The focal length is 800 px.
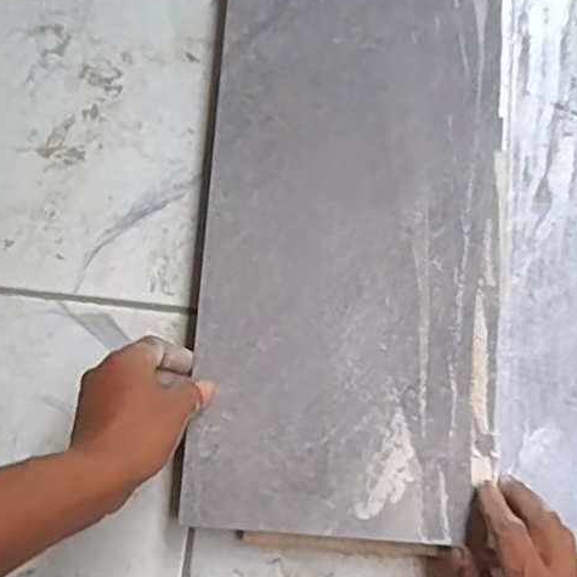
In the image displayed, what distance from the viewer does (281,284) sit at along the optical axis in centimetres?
56.1

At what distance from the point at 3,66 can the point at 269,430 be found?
359mm

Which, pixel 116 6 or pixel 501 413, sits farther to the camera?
pixel 116 6

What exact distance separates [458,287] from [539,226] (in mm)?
77

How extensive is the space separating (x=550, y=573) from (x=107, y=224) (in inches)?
15.44

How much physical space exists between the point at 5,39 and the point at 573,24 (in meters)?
0.439

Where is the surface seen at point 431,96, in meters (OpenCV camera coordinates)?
(0.104, -0.138, 0.589)

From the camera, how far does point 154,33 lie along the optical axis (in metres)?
0.651

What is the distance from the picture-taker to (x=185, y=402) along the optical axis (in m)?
0.496

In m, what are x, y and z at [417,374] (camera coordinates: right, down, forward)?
(0.088, 0.059, 0.541)

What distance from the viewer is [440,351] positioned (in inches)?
21.40

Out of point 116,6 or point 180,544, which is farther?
point 116,6

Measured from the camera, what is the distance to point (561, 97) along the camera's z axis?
1.957 feet

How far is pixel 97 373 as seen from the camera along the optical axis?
0.485 meters

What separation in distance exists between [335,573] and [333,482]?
7.3cm

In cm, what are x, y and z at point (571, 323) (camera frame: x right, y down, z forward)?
(19.8, 2.5, 55.8)

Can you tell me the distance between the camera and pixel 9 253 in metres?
0.607

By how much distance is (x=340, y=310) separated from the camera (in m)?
0.554

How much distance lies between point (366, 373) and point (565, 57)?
28.3 cm

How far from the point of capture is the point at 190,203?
2.003 ft
